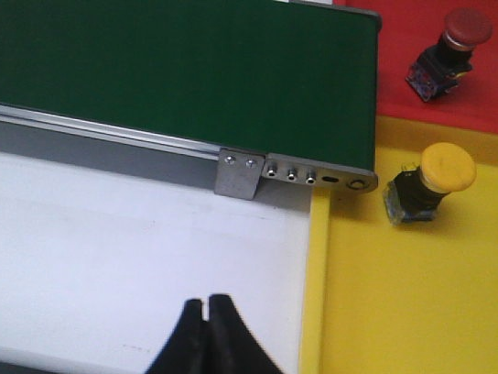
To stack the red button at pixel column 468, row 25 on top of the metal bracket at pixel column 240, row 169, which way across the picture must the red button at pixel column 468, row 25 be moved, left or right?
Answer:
left
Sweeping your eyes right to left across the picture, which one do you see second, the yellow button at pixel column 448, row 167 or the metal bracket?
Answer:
the metal bracket
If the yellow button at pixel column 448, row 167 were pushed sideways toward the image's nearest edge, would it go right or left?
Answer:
right
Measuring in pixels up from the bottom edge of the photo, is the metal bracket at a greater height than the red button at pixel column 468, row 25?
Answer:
no
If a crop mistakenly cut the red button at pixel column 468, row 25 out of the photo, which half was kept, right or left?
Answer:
left
